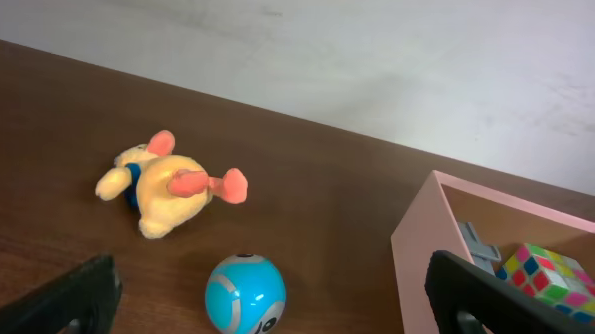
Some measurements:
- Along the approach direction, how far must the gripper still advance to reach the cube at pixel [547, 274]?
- 15.7 cm along the approach axis.
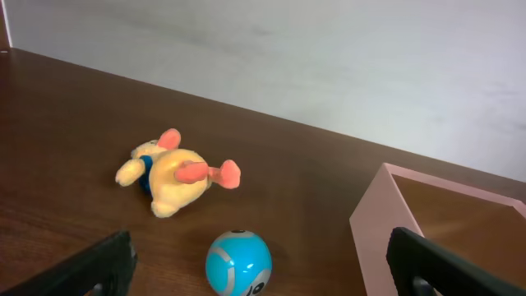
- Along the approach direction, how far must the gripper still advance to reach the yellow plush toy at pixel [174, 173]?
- 14.9 cm along the approach axis.
